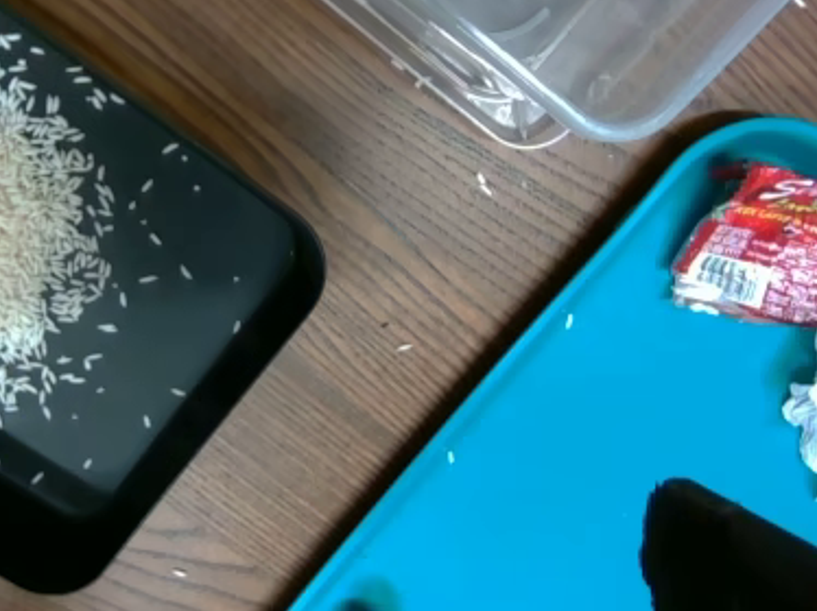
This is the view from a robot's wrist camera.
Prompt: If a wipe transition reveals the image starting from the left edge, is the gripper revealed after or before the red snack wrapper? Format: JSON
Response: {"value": "before"}

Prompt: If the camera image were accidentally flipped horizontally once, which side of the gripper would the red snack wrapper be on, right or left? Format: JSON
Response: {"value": "left"}

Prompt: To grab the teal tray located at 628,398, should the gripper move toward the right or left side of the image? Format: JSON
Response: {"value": "right"}

